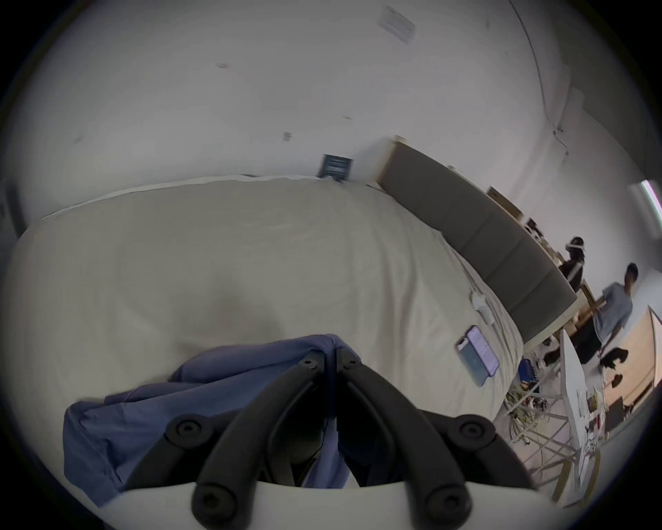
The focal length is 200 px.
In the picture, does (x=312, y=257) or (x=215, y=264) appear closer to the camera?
(x=215, y=264)

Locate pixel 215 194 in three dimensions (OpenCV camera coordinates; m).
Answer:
(-0.362, -0.224, 0.519)

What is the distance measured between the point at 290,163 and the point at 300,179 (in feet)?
0.508

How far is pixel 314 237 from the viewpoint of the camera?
0.502 meters

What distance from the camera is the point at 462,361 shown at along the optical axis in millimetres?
370

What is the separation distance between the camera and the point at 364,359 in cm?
31.6

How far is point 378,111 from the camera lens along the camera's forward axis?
772 millimetres

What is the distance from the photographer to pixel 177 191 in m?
0.475

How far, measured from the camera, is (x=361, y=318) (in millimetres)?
373

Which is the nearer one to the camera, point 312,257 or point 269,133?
point 312,257

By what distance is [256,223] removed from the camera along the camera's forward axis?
0.475 m

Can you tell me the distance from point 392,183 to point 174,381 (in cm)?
104.1

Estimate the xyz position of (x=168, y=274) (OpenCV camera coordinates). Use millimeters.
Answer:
(-311, 17, 291)

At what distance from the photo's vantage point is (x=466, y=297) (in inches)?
20.98

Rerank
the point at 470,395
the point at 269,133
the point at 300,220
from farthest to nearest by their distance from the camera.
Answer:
the point at 269,133 → the point at 300,220 → the point at 470,395

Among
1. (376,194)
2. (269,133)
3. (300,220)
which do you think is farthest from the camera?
(376,194)

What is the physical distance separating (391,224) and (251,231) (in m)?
0.473

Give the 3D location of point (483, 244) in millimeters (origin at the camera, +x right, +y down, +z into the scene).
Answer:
(561, -78, 581)

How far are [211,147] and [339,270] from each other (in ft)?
2.318

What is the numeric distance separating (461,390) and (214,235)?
66.6cm

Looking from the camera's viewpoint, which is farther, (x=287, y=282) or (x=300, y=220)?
(x=300, y=220)

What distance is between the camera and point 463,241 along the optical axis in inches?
25.40

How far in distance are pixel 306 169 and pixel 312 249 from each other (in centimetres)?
60.8
